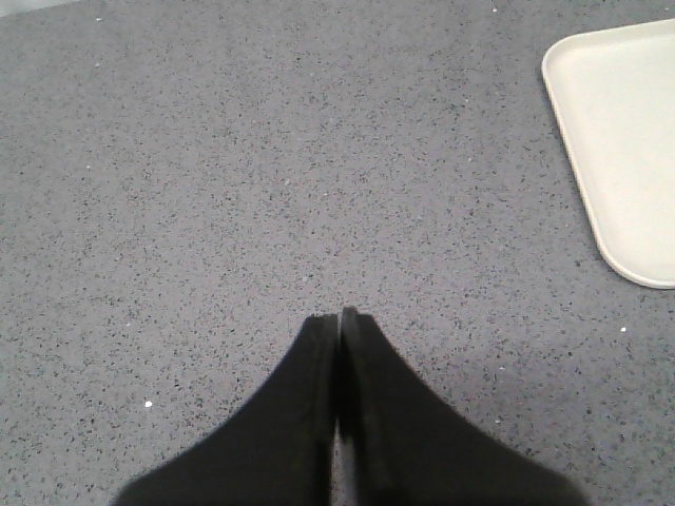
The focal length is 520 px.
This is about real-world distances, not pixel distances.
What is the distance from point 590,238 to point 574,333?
6.8 centimetres

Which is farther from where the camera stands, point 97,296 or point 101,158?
point 101,158

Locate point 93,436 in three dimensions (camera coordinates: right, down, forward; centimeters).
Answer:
(-16.1, 13.6, 34.2)

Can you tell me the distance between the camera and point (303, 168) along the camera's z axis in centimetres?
42.1

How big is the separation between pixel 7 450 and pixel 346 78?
38.2 centimetres

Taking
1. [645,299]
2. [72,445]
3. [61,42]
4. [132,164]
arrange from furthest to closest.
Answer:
[61,42] > [132,164] > [72,445] > [645,299]

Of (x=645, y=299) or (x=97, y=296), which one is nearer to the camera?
(x=645, y=299)

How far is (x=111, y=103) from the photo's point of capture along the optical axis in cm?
50.5

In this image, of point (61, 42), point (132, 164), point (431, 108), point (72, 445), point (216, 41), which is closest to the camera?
point (72, 445)

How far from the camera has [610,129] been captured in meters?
0.38

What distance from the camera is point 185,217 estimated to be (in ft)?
1.37

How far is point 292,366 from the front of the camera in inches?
3.68

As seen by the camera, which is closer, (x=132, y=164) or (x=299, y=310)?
(x=299, y=310)

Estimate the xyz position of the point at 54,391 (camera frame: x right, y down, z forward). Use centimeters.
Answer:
(-19.8, 11.3, 36.3)

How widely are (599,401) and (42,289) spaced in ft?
1.31

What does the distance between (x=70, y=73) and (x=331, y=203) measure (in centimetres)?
34.0

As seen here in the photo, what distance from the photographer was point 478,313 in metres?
0.33

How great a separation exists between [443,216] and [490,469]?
0.32 metres

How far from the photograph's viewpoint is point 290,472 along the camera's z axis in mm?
62

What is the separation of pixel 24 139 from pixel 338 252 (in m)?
0.34

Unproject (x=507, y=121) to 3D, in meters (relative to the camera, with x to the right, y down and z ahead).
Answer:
(0.132, -0.084, 0.405)

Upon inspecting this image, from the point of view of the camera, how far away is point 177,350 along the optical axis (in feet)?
1.18

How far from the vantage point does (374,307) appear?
0.35 metres
